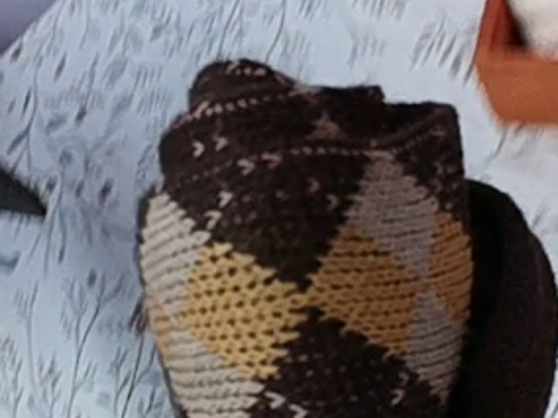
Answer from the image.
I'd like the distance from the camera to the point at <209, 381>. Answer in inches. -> 3.0 in
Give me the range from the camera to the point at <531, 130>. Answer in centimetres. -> 29.0 cm
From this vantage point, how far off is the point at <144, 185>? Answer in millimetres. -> 397 mm
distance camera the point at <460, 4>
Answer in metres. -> 0.345 m
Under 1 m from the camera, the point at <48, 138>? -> Yep
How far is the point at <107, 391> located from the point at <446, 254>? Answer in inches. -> 11.7 in
